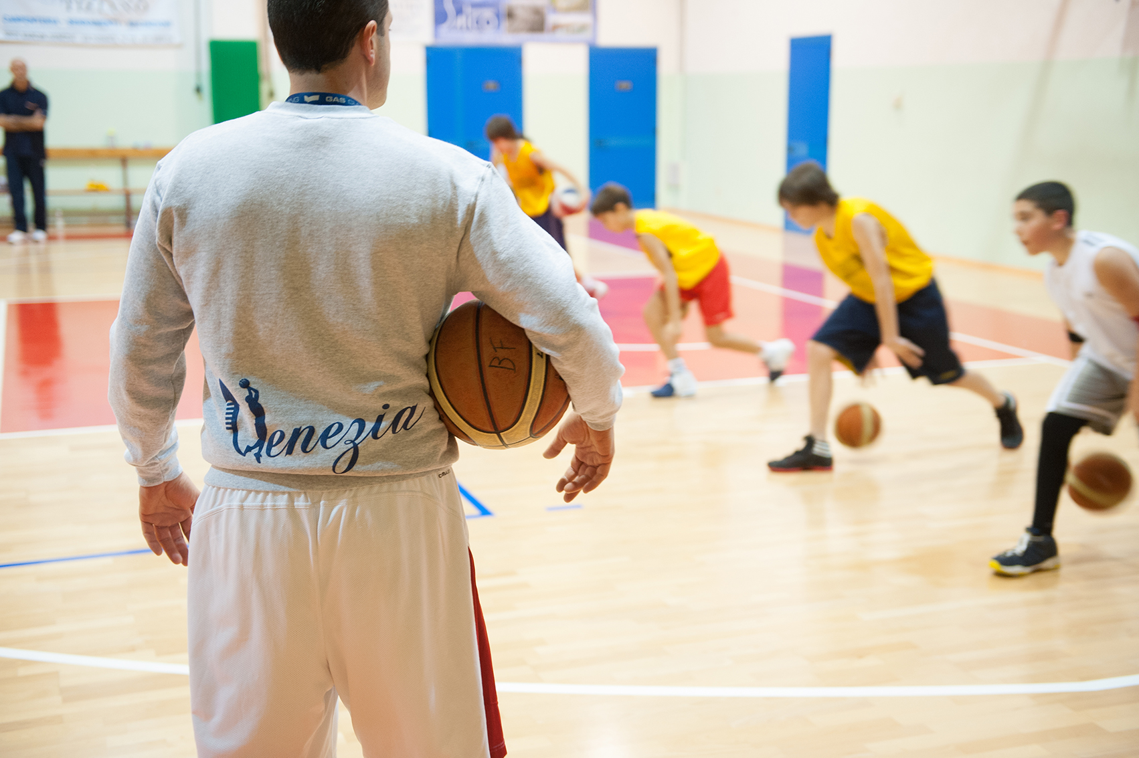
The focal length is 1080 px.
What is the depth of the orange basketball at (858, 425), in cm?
491.0
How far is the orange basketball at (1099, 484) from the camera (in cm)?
365.6
